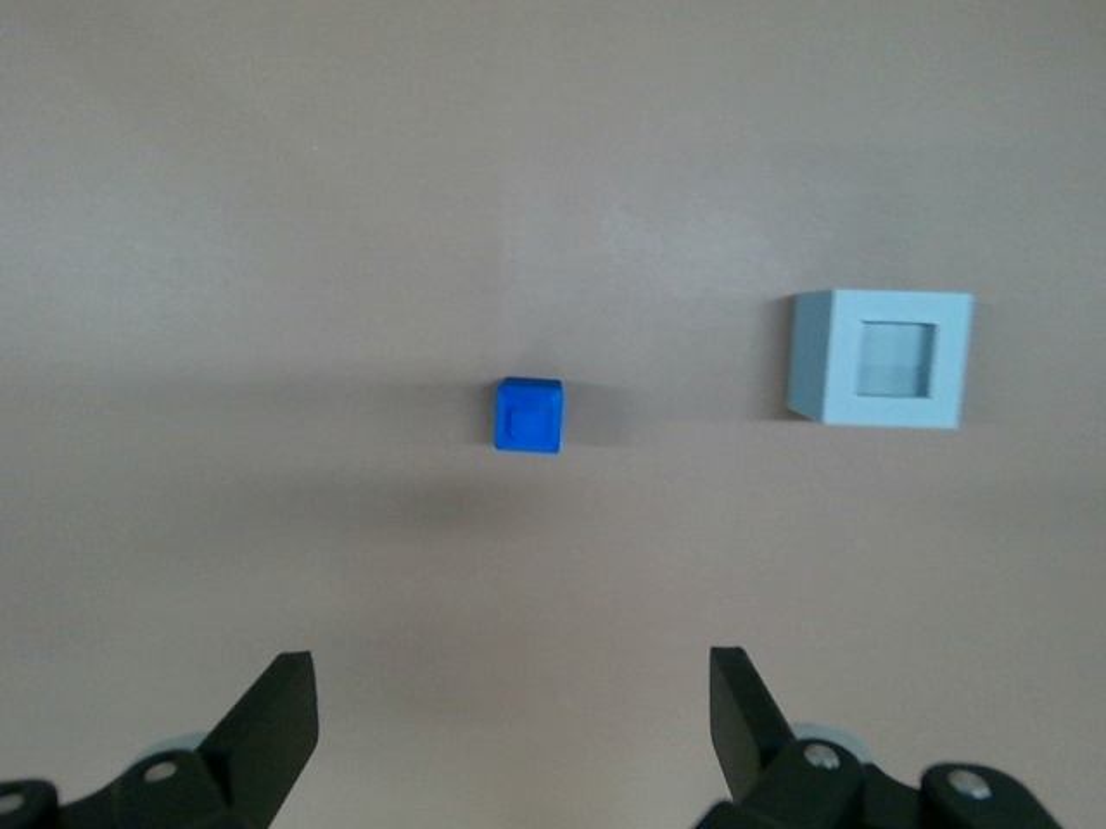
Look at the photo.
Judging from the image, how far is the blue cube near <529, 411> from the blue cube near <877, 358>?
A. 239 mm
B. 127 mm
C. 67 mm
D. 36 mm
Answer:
A
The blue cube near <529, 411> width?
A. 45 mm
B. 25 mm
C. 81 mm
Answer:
A
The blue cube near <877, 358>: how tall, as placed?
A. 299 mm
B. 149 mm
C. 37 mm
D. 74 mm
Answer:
D
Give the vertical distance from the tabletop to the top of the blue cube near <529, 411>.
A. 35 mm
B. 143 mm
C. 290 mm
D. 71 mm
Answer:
D
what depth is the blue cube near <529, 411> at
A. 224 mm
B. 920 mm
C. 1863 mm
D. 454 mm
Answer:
D
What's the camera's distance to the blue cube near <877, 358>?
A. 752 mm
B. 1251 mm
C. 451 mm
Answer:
C
